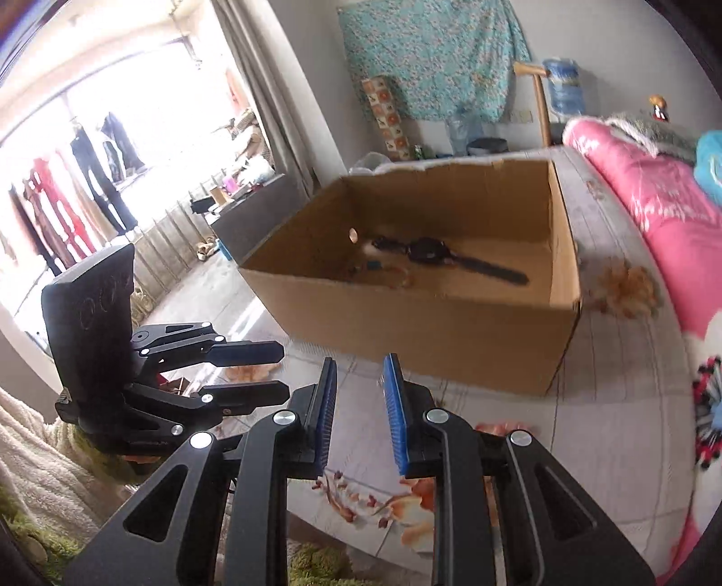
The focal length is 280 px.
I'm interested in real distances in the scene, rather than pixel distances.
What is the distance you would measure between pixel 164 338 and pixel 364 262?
285 millimetres

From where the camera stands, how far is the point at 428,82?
5.004ft

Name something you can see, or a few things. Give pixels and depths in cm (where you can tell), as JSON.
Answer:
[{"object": "bead bracelet", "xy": [395, 269]}, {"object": "open cardboard box", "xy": [419, 334], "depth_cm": 18.6}, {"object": "fluffy rug", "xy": [40, 496]}, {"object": "black watch", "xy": [428, 250], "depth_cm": 34.2}]

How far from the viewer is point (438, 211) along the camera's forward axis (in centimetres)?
34.8

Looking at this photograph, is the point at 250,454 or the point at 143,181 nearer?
the point at 250,454

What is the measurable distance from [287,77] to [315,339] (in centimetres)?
191.4

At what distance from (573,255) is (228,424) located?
1.155 feet

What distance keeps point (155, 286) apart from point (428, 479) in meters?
2.63

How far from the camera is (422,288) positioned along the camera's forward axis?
31.5 centimetres

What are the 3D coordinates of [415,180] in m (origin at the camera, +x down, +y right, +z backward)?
(-0.152, 0.075, -0.331)

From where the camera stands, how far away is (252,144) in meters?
1.76

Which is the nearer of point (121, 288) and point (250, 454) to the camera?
point (250, 454)

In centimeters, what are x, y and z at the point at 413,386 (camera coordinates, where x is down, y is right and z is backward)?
(3.3, 2.0, -9.7)

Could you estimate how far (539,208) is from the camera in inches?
10.41

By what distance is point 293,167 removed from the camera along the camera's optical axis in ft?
5.89

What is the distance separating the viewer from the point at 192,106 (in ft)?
5.83

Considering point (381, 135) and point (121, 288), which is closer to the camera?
point (121, 288)

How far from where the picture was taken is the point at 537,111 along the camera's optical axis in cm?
131.0
